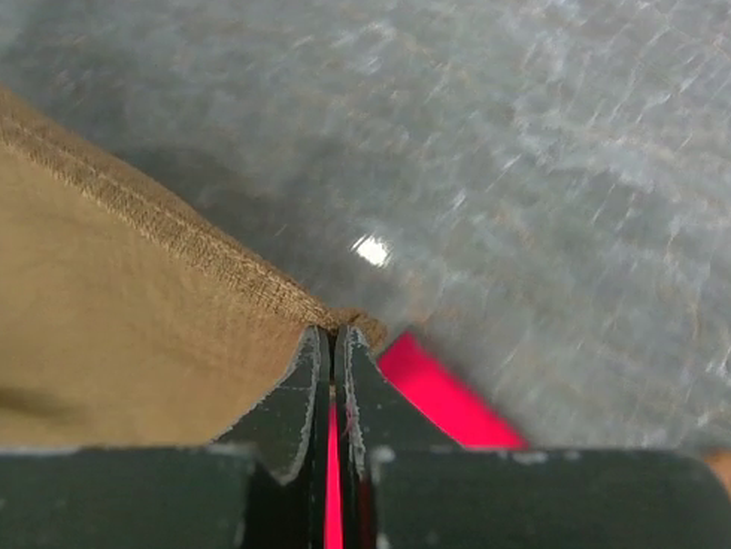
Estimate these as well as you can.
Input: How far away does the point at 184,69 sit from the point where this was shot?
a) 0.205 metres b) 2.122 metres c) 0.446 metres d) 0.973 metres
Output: c
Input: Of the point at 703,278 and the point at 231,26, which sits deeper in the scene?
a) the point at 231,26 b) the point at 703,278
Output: a
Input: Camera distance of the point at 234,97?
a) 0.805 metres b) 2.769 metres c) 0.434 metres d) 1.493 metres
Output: c
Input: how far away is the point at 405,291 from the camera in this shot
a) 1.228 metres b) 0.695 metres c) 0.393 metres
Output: c
